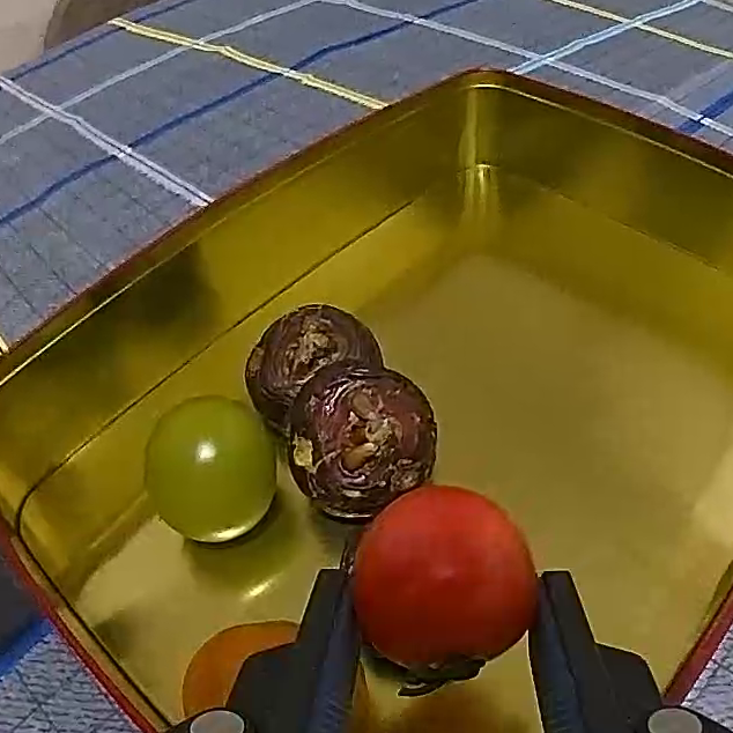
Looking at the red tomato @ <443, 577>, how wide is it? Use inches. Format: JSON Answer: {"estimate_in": 1.2}
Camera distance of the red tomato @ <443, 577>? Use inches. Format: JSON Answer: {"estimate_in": 4.1}
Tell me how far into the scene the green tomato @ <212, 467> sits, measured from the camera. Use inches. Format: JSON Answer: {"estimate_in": 6.5}
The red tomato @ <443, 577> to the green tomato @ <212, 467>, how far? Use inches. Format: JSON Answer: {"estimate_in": 3.3}
